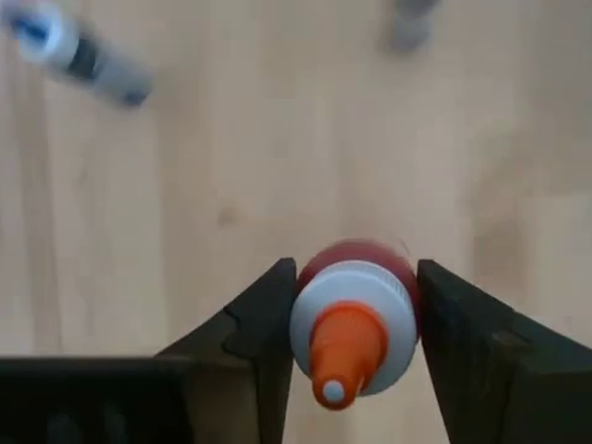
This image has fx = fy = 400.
Can you tell me whether pixel x=37, y=121 or the red-orange food coloring bottle at x=352, y=323 is closer to the camera? red-orange food coloring bottle at x=352, y=323
Verify: pixel x=83, y=89 has smaller depth from the camera than pixel x=320, y=328. no
How far into the scene is pixel x=495, y=49, counting from the camera in cm? 28.2
How much distance separates the camera from pixel x=291, y=209 in cm? 30.6
Estimate the distance between the camera and pixel x=549, y=45. I need it in cm. 27.7
